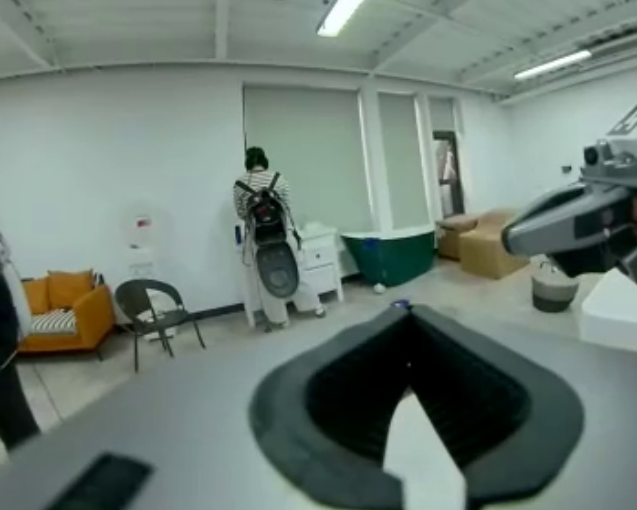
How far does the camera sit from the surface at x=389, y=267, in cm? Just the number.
290.5

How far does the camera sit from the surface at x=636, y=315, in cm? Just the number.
63.5

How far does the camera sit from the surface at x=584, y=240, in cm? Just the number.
13.0

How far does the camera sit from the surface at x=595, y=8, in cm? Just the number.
98.0

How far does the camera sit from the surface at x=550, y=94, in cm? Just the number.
281.1

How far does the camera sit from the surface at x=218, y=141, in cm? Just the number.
277.4

